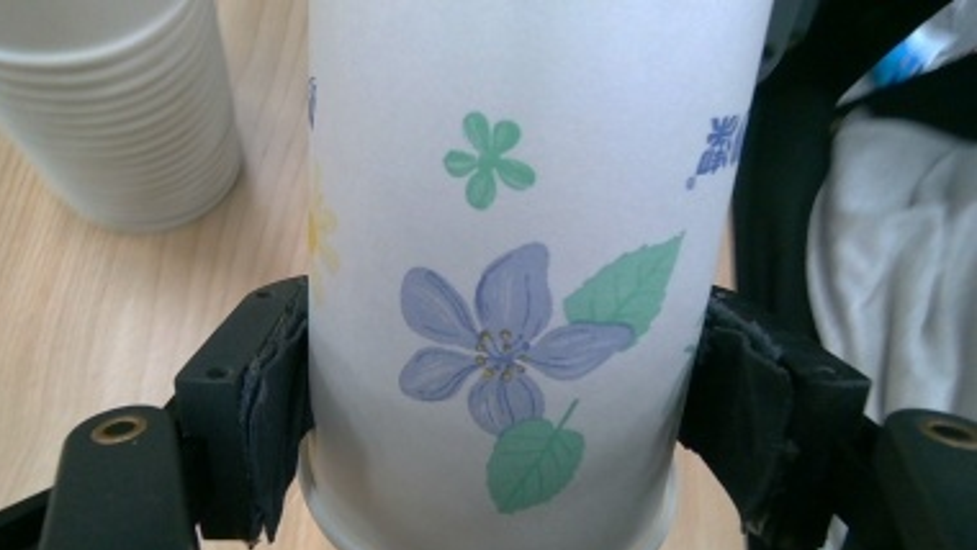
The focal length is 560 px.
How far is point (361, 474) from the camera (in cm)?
8.3
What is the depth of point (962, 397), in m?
0.24
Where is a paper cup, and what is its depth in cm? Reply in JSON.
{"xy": [528, 124], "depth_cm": 5.8}
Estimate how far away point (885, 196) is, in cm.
28.1
